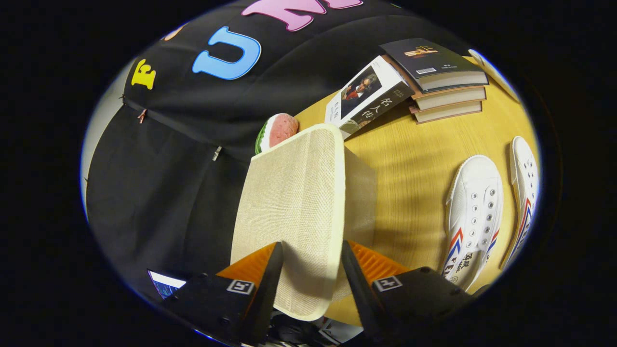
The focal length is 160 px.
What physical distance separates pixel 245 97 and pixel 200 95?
28.8cm

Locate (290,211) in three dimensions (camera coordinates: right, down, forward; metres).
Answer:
(-0.025, 0.040, 0.169)

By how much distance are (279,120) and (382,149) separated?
39.6 centimetres

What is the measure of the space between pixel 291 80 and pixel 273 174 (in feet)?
1.966

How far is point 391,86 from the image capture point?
0.198 meters

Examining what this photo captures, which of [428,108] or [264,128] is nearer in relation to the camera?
[428,108]

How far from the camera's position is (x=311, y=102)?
678 millimetres

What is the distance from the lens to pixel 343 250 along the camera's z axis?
12.1 centimetres

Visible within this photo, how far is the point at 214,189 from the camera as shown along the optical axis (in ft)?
2.939

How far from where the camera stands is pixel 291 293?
0.123 meters

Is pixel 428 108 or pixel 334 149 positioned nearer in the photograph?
pixel 334 149

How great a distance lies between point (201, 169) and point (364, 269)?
1109 mm

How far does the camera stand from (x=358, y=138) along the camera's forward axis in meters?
0.377

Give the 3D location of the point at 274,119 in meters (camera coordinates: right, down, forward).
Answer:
(-0.145, -0.259, 0.538)

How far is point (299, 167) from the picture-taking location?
18.5 centimetres

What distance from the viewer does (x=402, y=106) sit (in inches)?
11.78

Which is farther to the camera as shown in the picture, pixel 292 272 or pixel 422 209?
pixel 422 209
